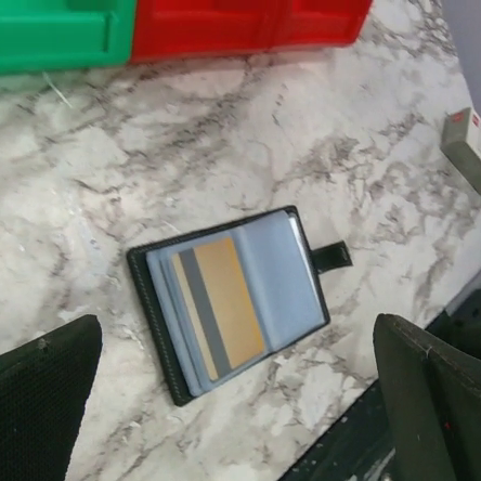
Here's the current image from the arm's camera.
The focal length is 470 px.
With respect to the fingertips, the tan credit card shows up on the left side of the frame.
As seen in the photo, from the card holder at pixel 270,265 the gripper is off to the left.
